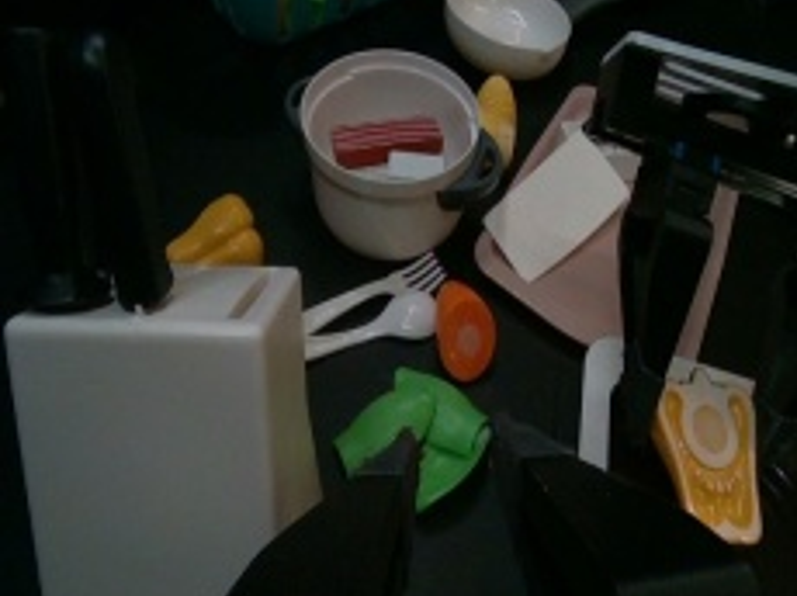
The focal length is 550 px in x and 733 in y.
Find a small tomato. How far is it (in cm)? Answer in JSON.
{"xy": [462, 334], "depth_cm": 28.4}
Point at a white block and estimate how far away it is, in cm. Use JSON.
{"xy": [157, 438], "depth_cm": 13.8}
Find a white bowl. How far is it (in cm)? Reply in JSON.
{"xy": [511, 15], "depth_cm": 45.0}
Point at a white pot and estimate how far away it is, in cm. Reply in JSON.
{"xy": [386, 213], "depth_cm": 29.8}
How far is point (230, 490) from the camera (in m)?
0.143
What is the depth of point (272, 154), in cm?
36.5
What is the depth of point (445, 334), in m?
0.284
